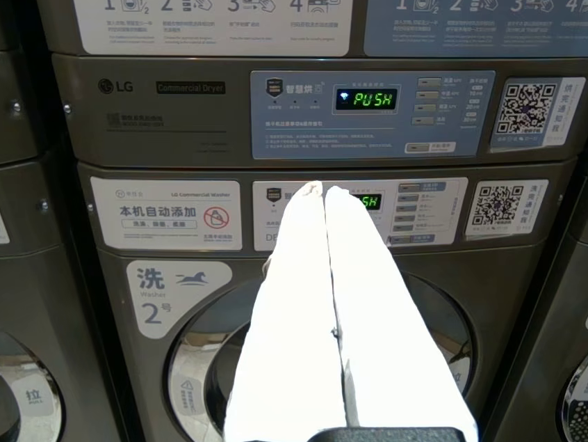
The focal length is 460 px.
Input: Give me the longest visible dimension of the control panels seen at (365, 115). Report lengths in cm. Format: JSON
Output: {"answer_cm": 28.3}
Input: Find the true width of the control panels seen at (365, 115). Report lengths in cm. Format: JSON
Output: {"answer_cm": 10.3}
Input: At what distance from the camera does the control panels seen at (365, 115) appear, in cm? Format: JSON
Output: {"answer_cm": 53.5}
